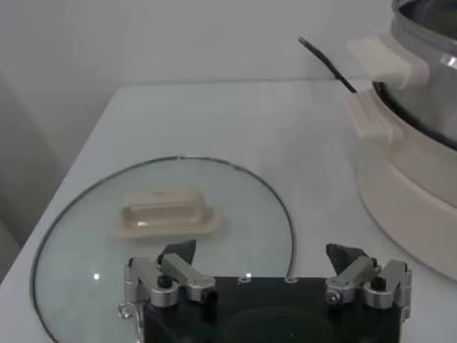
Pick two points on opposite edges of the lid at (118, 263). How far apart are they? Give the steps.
Actual span ≈ 27.5 cm
Opposite edges: (34, 304), (272, 190)
Apparent span = √((272 - 34)² + (304 - 190)²) = 264 px
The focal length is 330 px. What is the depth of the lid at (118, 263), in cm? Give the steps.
Depth = focal length · actual span / apparent span = 330 · 27.5 / 264 = 34.4 cm
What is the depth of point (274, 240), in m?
0.355
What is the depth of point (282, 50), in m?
0.621
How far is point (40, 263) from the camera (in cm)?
33.2
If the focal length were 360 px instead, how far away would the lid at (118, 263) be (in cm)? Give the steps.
Depth = focal length · actual span / apparent span = 360 · 27.5 / 264 = 37.5 cm
